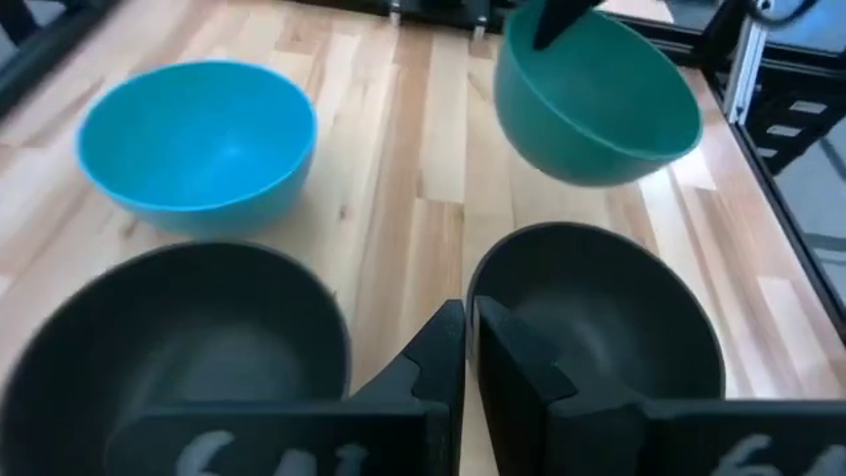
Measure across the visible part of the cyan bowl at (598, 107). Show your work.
Real span ≈ 13.9 cm
Edge pixels: (495, 80), (701, 120)
Span in pixels = √((701 − 495)² + (120 − 80)²) = 210 px
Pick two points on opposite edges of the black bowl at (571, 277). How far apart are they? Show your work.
Real span ≈ 14.5 cm
Edge pixels: (491, 250), (721, 357)
Span in pixels = √((721 − 491)² + (357 − 250)²) = 254 px
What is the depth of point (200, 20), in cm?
48.5
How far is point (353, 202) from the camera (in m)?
0.364
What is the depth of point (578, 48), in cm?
33.1
